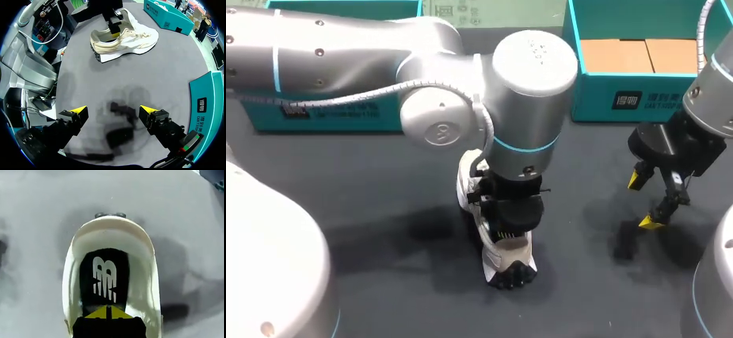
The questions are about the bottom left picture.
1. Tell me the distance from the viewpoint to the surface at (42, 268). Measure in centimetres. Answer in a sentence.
From the lens, the surface at (42, 268) is about 16.8 centimetres away.
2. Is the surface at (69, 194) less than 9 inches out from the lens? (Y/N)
Y
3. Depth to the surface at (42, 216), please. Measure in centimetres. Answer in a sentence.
From the lens, the surface at (42, 216) is about 16.8 centimetres away.
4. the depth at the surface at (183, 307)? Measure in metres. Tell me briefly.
The surface at (183, 307) sits 0.186 metres from the camera.
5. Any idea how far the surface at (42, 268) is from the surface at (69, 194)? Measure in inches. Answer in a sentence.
The segment joining the surface at (42, 268) and the surface at (69, 194) has a length of 5.1 inches.
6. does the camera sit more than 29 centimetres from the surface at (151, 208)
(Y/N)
N
